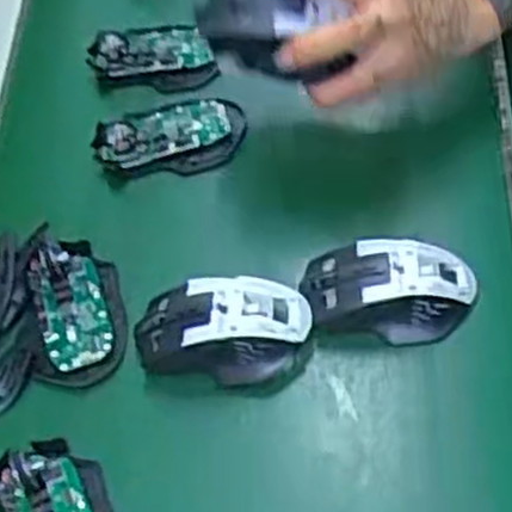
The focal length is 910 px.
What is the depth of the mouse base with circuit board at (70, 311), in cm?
62.3
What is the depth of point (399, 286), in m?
0.592
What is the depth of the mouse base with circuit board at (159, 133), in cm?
69.8
